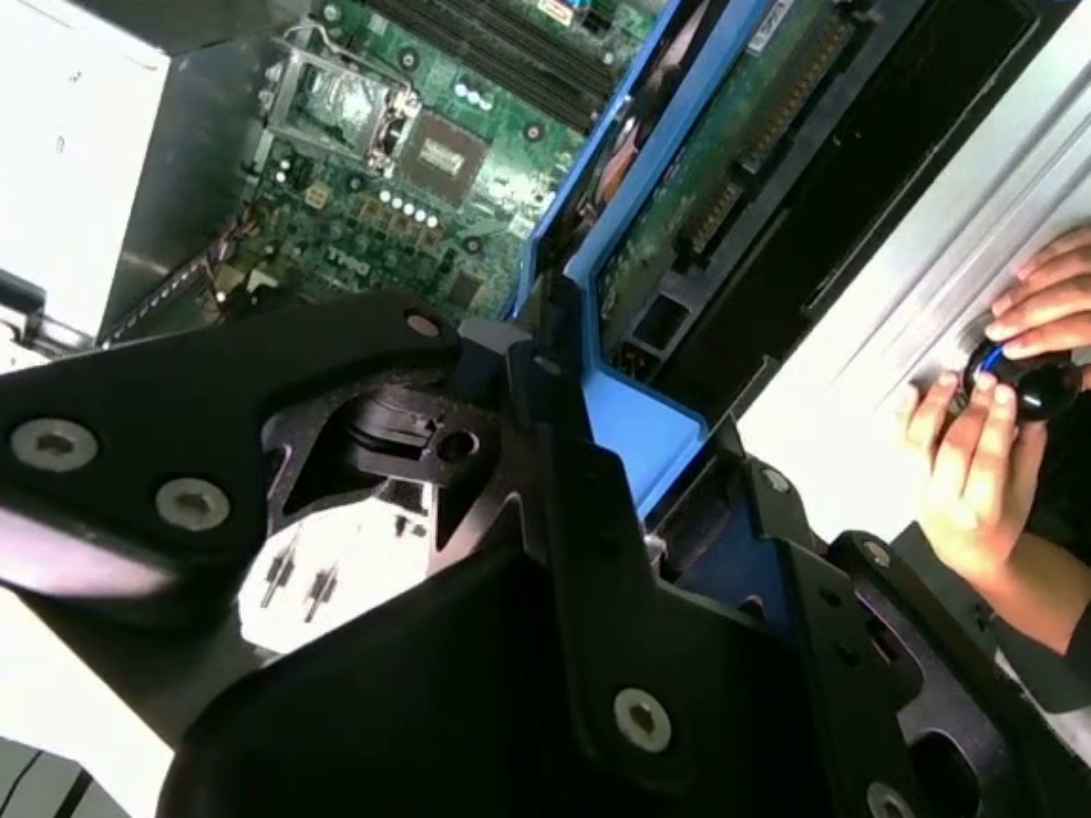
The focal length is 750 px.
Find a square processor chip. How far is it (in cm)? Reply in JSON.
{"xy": [442, 160], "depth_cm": 41.4}
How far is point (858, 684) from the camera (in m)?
0.084
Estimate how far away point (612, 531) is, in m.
0.086
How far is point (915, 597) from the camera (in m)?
0.115
